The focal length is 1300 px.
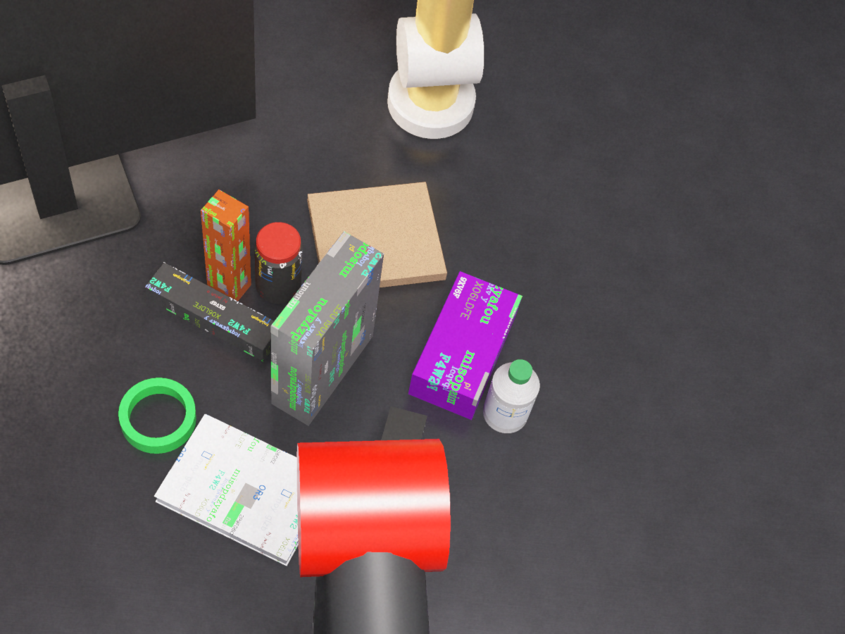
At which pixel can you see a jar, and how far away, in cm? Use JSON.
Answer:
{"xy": [278, 262], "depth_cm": 174.8}

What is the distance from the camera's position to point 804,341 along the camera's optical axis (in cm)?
190.3

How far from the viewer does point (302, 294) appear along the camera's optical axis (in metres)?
1.60

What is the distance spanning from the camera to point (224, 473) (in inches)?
66.66

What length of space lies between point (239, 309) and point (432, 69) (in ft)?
1.48

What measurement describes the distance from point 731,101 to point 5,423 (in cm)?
122.6

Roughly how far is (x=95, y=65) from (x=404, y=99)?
0.51 meters

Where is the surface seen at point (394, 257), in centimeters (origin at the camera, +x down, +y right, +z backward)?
(-8.6, -4.0, -187.9)

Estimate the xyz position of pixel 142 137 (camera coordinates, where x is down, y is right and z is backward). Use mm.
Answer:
(-253, -396, -1841)

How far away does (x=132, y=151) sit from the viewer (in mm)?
1949

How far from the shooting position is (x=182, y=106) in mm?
1817

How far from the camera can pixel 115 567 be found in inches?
64.55

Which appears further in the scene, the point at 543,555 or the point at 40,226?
the point at 40,226

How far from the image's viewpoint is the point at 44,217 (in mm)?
1864

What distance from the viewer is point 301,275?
1.87 meters

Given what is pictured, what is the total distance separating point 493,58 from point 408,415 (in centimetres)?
69.6

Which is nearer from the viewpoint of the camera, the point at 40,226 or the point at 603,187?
the point at 40,226

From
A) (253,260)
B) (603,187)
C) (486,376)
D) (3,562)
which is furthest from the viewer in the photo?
(603,187)
